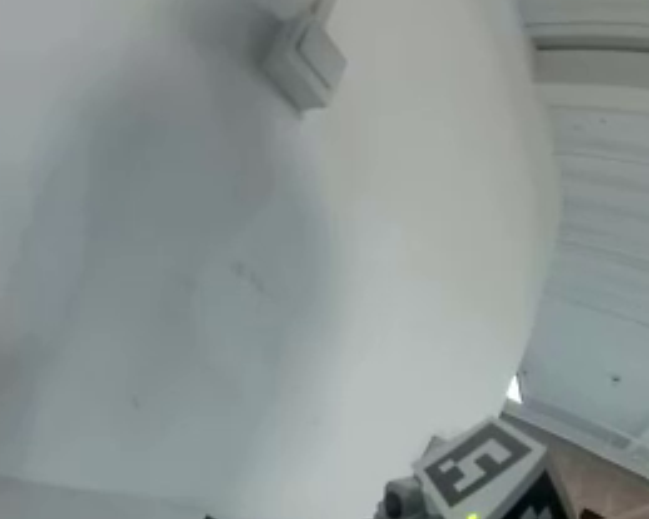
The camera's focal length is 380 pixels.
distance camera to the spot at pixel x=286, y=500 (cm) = 61.4
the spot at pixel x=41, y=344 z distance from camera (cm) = 27.5
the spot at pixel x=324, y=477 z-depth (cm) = 70.2
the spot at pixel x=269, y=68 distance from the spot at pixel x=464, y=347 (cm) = 99.3
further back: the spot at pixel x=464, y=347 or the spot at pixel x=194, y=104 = spot at pixel x=464, y=347
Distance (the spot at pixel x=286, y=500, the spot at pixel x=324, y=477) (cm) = 11.1
